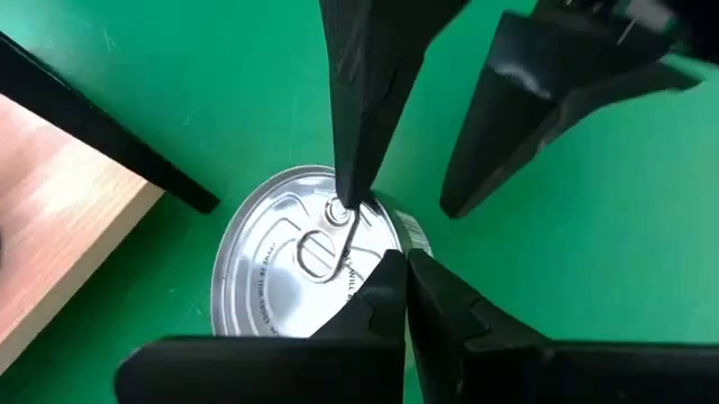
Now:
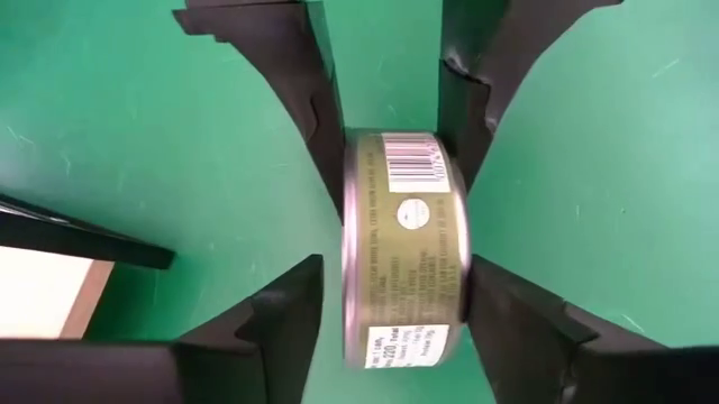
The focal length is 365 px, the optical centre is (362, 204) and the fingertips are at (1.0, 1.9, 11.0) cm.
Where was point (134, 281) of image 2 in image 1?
[173, 216]
